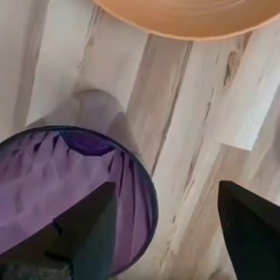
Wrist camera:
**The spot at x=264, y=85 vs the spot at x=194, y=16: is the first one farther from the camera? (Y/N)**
Y

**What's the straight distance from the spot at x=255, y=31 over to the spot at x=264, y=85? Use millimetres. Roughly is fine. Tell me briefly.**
Taking depth into account, the spot at x=255, y=31 and the spot at x=264, y=85 are 52 millimeters apart.

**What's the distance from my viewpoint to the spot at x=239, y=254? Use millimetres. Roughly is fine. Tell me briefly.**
From where the picture was taken, the spot at x=239, y=254 is about 88 millimeters away.

